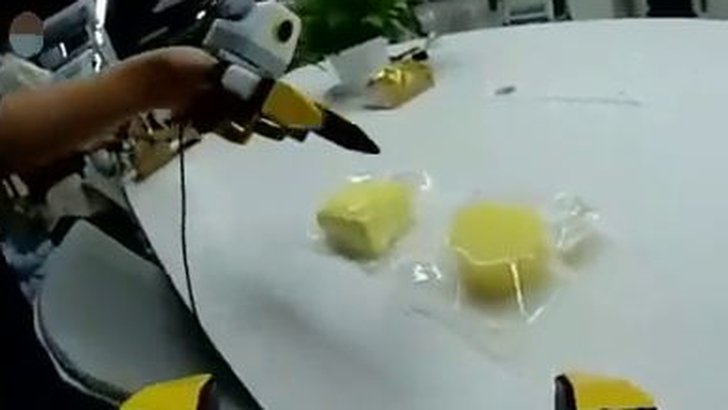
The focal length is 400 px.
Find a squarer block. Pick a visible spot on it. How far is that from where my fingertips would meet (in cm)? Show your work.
Where the fingertips would meet: at (417, 370), depth ≈ 12.8 cm
Squarer block: at (365, 215), depth ≈ 39.1 cm
Ahead = object depth - fingertip depth = 39.1 - 12.8 = 26.3 cm
Right of the fingertips ≈ -3.0 cm
Down from the fingertips ≈ -4.9 cm
Distance = √(ahead² + right² + down²) = √(26.3² + (-3.0)² + (-4.9)²) = 26.9 cm
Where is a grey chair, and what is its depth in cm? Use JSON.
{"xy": [119, 309], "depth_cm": 35.8}
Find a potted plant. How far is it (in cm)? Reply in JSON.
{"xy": [354, 8], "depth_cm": 85.3}
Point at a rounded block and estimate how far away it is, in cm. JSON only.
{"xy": [501, 247], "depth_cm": 29.0}
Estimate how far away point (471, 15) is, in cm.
472.8
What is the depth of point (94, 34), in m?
1.845
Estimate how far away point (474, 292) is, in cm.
31.1
